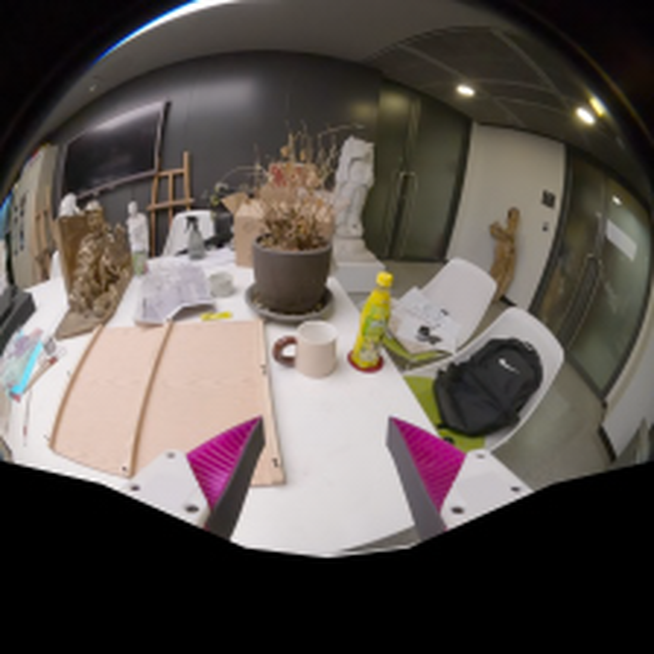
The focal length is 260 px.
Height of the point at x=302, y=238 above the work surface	22 centimeters.
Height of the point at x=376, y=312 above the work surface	15 centimeters.
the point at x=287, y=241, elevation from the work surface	21 centimeters.
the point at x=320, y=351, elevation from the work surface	7 centimeters.
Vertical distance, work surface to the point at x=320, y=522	0 centimeters.
